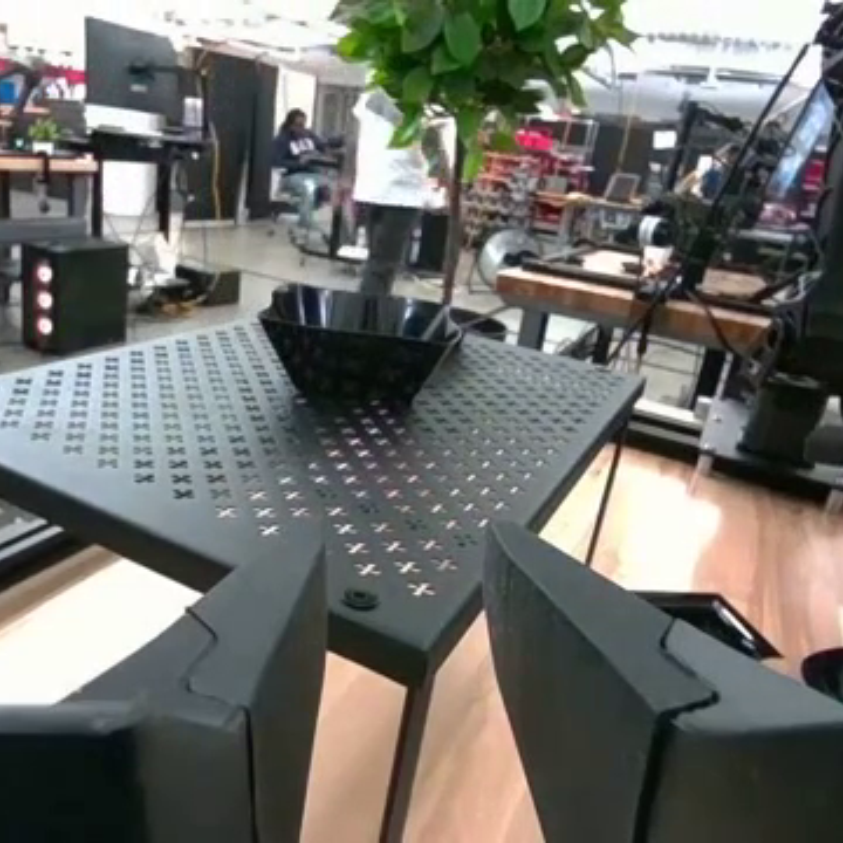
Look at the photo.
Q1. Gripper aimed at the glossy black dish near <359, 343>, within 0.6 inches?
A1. nope

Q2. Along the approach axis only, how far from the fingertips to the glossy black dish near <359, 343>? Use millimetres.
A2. about 237 millimetres

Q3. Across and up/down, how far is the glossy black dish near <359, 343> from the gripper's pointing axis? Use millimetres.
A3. left: 8 millimetres, down: 25 millimetres

